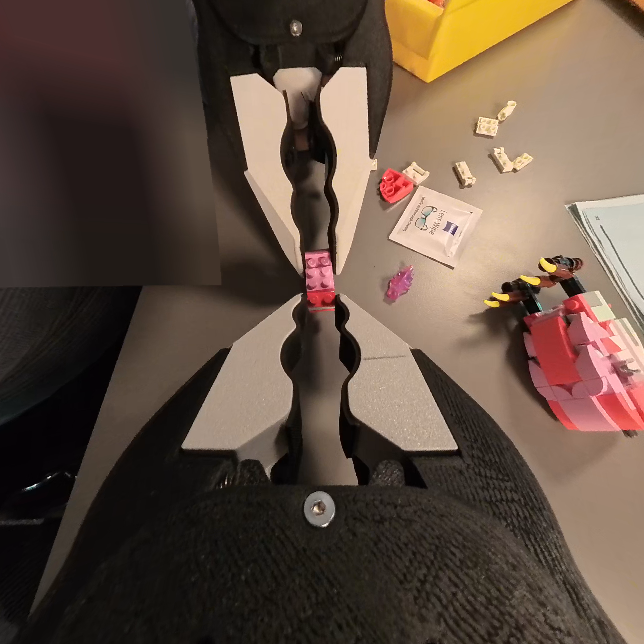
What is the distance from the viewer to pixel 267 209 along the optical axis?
14.8 cm

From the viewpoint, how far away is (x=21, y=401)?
0.712 ft

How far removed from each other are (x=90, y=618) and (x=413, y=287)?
18.2 centimetres

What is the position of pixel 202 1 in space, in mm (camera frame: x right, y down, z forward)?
(-54, -144, 121)

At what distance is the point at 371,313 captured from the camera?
0.174 metres

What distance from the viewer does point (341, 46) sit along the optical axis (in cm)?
13.4

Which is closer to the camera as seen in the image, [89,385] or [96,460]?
[96,460]

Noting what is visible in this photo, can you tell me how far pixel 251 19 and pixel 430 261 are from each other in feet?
0.515

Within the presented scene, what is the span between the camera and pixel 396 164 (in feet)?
0.720

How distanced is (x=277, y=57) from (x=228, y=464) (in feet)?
0.577

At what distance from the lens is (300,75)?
0.144 metres

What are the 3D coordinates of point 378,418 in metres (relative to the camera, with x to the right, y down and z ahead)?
(0.015, 0.026, 0.071)

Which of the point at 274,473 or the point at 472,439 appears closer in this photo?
the point at 472,439

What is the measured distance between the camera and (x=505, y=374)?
0.522 ft

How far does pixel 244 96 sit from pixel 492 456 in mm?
174

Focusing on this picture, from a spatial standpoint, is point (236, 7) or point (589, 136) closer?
point (236, 7)

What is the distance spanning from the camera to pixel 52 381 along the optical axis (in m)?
0.225

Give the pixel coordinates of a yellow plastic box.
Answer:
[463, 38]
